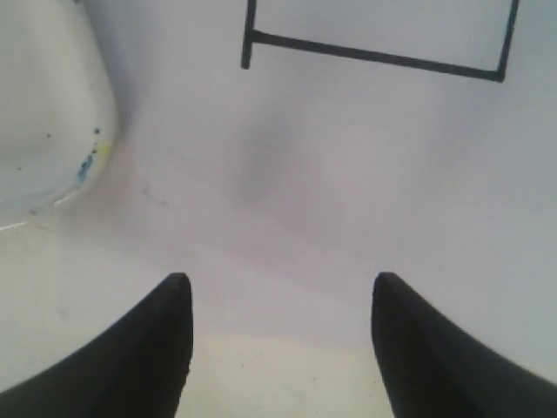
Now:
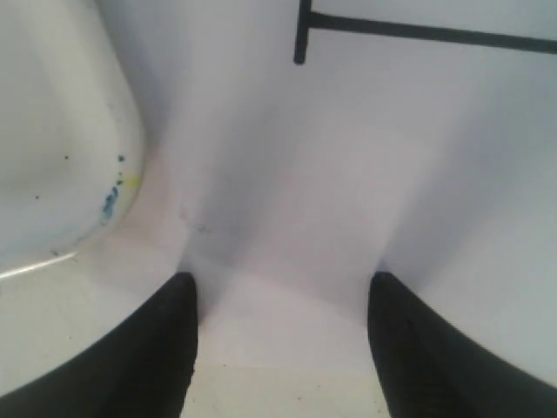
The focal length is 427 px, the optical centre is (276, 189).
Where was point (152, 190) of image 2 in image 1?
[120, 167]
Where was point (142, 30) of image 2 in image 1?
[122, 36]
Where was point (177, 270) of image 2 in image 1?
[137, 240]
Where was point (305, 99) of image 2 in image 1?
[250, 97]
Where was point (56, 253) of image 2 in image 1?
[33, 213]
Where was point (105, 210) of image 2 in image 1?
[80, 175]
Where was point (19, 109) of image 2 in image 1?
[13, 92]
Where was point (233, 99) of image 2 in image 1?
[192, 94]
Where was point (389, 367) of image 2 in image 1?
on the gripper
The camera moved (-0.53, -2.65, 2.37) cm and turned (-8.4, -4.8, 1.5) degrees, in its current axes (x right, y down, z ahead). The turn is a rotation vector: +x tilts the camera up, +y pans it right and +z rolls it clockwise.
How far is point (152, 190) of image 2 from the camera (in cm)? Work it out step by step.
Same point in image 1: (120, 167)
Lens distortion: small
Without the rotation = (120, 167) rotated by (8.4, 4.8, -1.5) degrees = (156, 108)
Parallax in y = 108 − 190 = -82 px
Pixels from centre = 108 − 189 = -81 px
Depth = (focal length × move down − pixels from centre × move ahead) ÷ parallax = (427 × (-2.65) − (-81) × 2.37) ÷ (-82) = (-1131.55 − (-191.97)) ÷ (-82) = -939.58 ÷ (-82) = 11.5 cm
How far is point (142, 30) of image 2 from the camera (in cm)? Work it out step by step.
Same point in image 1: (122, 36)
Lens distortion: small
Without the rotation = (122, 36) rotated by (8.4, 4.8, -1.5) degrees = (148, -30)
Parallax in y = -30 − 30 = -60 px
Pixels from centre = -30 − 189 = -219 px
Depth = (focal length × move down − pixels from centre × move ahead) ÷ parallax = (427 × (-2.65) − (-219) × 2.37) ÷ (-60) = (-1131.55 − (-519.03)) ÷ (-60) = -612.52 ÷ (-60) = 10.2 cm
